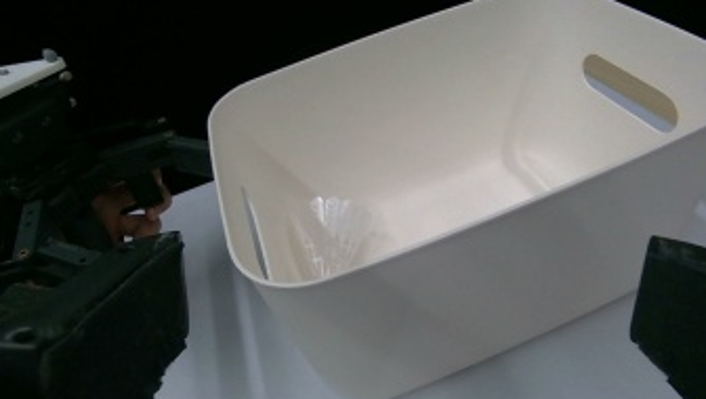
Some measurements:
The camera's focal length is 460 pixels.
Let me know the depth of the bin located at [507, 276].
Approximately 0.215 m.
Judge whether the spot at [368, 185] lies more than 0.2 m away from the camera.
Yes.
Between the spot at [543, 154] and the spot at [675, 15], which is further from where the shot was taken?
The spot at [675, 15].
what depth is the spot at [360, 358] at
Approximately 0.229 m.
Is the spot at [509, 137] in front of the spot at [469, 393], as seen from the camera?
No.
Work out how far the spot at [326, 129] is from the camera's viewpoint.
Approximately 0.344 m.
